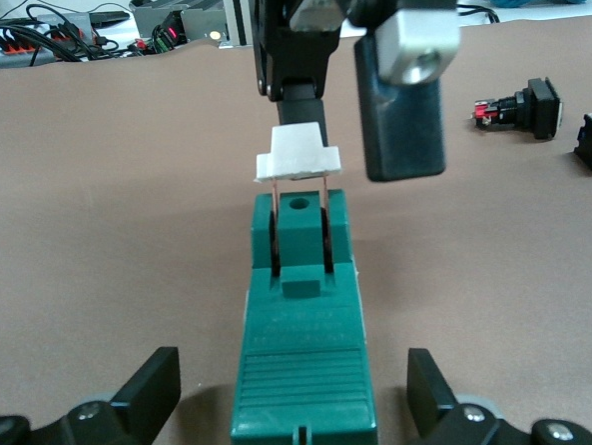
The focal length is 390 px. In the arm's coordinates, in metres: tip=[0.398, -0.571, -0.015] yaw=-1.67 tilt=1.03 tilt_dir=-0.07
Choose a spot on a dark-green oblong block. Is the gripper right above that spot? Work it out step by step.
Dark-green oblong block: pixel (302, 360)
Spot straight below the gripper: (293, 370)
Error right in the picture ≈ 0.008 m
Error up in the picture ≈ -0.021 m (as if seen from straight overhead; perspective puts the point's pixel above the landing spot)
Picture right, in the arm's axes = (cos(yaw), sin(yaw)) = (cos(-1.67), sin(-1.67)) = (-0.099, -0.995)
Picture up, in the arm's axes = (-sin(yaw), cos(yaw)) = (0.995, -0.099)
Move = error right × picture right + error up × picture up = 0.008 × (-0.099, -0.995) + (-0.021) × (0.995, -0.099) = (-0.022, -0.006) m
New position = tip + move = (0.398, -0.571) + (-0.022, -0.006) = (0.376, -0.577) m
Length of the move = √((-0.022)² + (-0.006)²) = 0.023 m
Lined up (within 0.02 m)? 0.023 ≥ 0.02, so no
